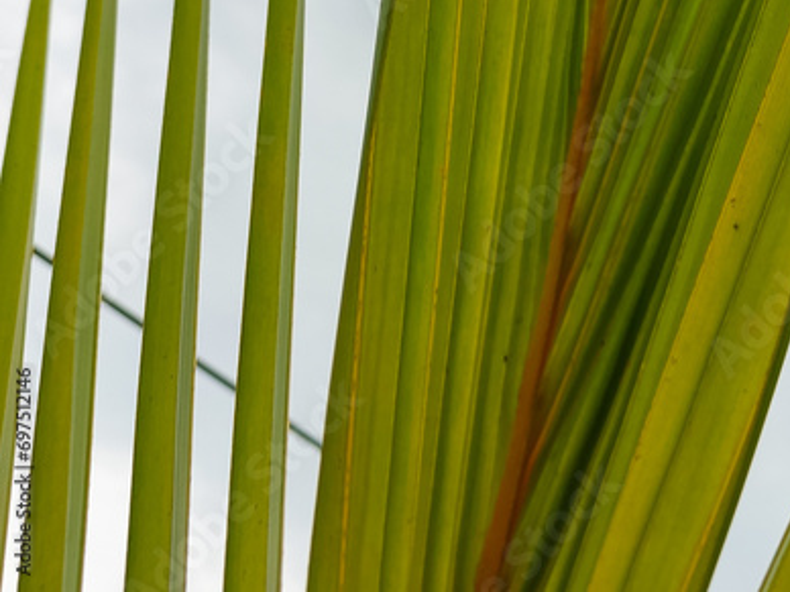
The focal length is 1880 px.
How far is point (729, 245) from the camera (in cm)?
189.4
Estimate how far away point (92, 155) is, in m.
2.174
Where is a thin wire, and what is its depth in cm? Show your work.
Position in the image: (198, 361)
Edge pixels: (33, 249), (320, 446)
Size in the image = √((320 − 33)² + (446 − 249)²) = 348 px
Actual size ≈ 45.0 cm
Distance from the camera = focal length × actual size / size in the image = 1880 × 45.0 / 348 = 243.1 cm
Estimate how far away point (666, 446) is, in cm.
186.8
